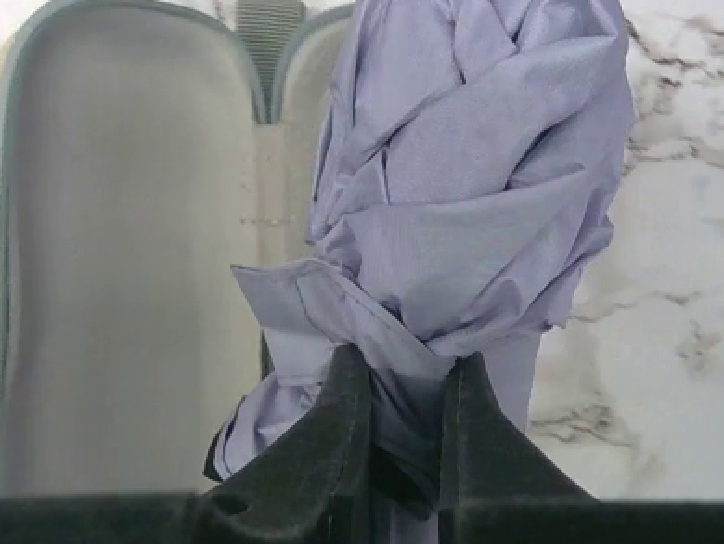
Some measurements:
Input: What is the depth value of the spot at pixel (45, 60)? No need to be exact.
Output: about 223 mm
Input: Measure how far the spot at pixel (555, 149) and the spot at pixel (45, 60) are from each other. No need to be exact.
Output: about 163 mm
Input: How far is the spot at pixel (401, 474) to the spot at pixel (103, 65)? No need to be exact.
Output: about 162 mm
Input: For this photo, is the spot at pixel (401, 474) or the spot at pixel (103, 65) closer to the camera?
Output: the spot at pixel (401, 474)
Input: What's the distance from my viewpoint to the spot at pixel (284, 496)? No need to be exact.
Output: about 79 mm
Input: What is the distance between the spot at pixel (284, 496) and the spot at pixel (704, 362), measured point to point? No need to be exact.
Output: about 202 mm
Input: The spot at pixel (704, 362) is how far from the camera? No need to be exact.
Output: about 237 mm
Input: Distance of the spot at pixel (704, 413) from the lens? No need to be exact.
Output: about 238 mm
